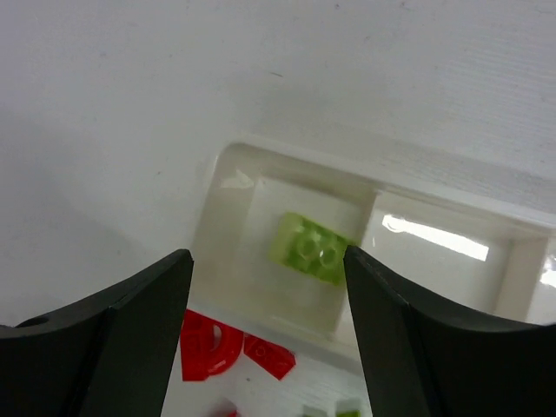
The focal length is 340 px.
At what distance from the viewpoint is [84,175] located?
0.274 meters

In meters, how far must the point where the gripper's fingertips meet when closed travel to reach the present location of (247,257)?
0.091

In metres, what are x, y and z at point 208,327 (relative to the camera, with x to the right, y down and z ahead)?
(-0.047, 0.077, 0.225)

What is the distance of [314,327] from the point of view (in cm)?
22.7

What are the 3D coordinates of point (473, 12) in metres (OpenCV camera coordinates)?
(0.128, -0.131, 0.224)

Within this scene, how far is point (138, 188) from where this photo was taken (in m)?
0.263

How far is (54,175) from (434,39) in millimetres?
306

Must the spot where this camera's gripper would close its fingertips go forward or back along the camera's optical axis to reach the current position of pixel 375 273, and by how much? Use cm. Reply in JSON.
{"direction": "back", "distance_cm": 3.9}

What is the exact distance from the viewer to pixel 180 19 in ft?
0.881

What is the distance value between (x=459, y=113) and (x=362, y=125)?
61 mm

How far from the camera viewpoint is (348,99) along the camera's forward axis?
0.774 ft

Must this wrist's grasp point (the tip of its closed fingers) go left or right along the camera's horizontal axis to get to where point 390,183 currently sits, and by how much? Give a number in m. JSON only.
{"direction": "right", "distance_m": 0.059}

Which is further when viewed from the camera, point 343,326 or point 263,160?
point 343,326

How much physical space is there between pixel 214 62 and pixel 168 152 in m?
0.076

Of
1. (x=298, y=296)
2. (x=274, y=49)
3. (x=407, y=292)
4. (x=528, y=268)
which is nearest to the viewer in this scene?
(x=407, y=292)

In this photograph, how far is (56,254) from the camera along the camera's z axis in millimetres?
273

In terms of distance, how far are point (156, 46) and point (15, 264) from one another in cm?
21.3

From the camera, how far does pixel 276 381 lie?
229 mm

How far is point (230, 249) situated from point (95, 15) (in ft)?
0.764

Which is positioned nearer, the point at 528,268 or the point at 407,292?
the point at 407,292

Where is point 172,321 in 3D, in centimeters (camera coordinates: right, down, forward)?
(-3.9, 4.0, 12.5)

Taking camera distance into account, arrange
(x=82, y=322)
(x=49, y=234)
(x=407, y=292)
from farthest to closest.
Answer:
1. (x=49, y=234)
2. (x=407, y=292)
3. (x=82, y=322)

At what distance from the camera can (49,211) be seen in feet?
0.911

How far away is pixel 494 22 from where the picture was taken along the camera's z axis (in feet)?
0.725

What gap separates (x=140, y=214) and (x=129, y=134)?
0.064 meters

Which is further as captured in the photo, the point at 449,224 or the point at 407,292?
the point at 449,224

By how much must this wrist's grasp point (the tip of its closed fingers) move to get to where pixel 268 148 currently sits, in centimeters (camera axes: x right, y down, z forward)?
(0.0, -5.2, 3.1)
